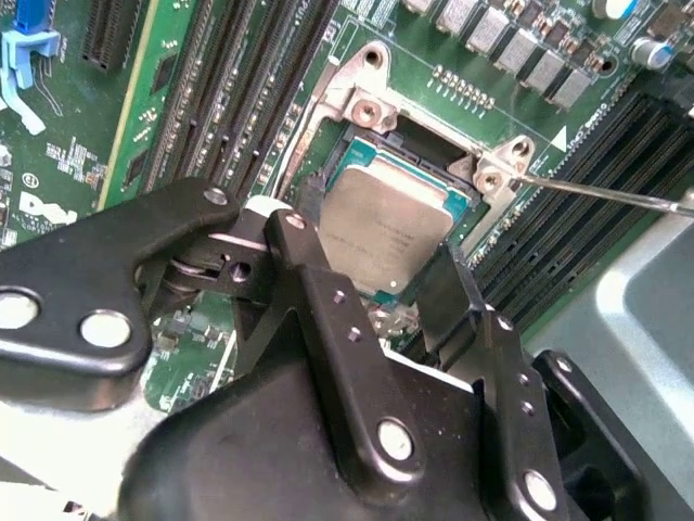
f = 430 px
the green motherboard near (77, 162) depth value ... 5.5 in.
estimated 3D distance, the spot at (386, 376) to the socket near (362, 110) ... 3.4 in.
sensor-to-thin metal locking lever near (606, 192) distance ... 4.3 in.
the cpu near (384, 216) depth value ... 5.7 in.
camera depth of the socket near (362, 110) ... 5.1 in.
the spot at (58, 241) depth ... 2.7 in.
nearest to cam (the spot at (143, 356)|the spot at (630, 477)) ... The spot at (143, 356).
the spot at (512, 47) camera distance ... 4.6 in.
